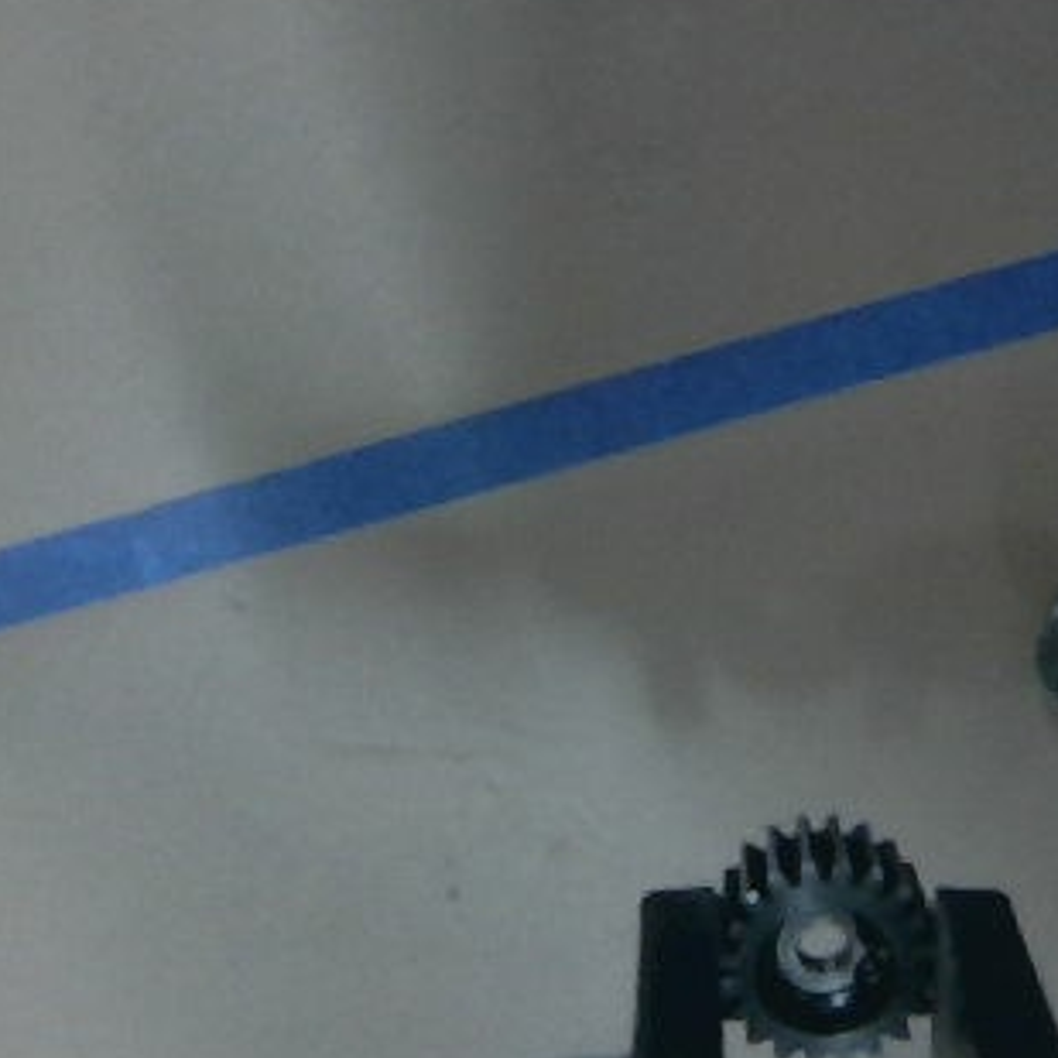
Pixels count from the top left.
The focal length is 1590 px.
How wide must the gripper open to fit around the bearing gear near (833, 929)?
I'd estimate 19 mm.
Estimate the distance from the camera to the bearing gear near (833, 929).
The depth is 152 mm.
